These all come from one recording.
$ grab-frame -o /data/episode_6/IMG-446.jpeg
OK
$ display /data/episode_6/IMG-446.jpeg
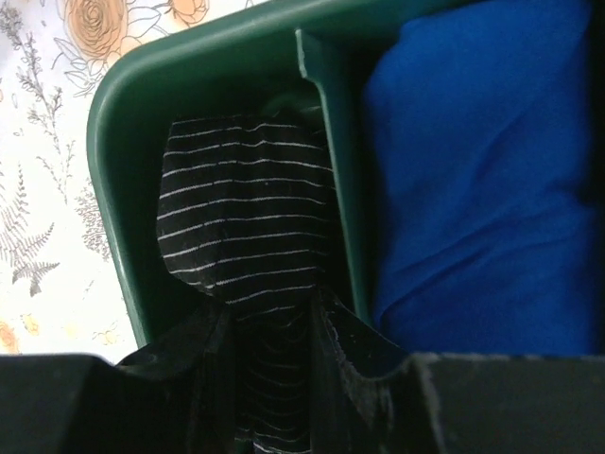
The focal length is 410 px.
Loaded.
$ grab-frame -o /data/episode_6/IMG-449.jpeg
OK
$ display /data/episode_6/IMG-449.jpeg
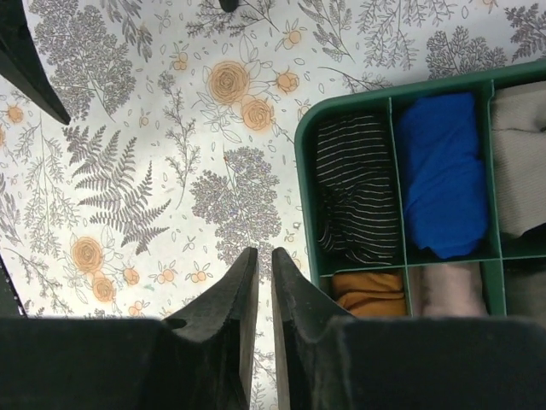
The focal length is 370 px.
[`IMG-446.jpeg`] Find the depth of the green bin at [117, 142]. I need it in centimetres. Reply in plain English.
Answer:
10.7 cm, roughly.
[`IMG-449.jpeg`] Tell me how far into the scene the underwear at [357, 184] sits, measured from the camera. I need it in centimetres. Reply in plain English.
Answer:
Approximately 25.2 cm.
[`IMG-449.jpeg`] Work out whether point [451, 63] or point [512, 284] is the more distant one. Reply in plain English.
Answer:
Point [451, 63] is deeper.
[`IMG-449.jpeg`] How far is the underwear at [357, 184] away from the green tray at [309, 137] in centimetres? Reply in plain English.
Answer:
They're about 4.6 cm apart.
